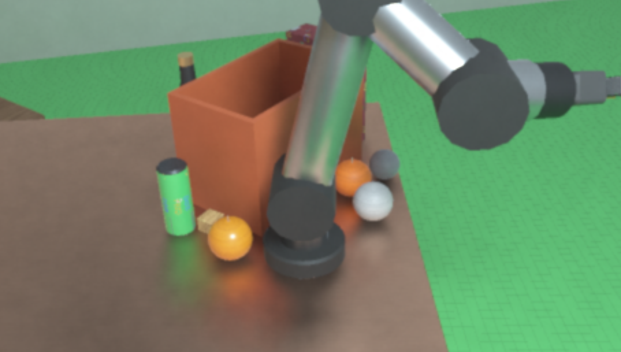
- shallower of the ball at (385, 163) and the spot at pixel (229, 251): spot at pixel (229, 251)
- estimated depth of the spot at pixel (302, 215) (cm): 100.5
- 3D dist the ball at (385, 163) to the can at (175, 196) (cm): 39.6
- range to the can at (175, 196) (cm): 110.8
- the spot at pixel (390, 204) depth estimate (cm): 116.1
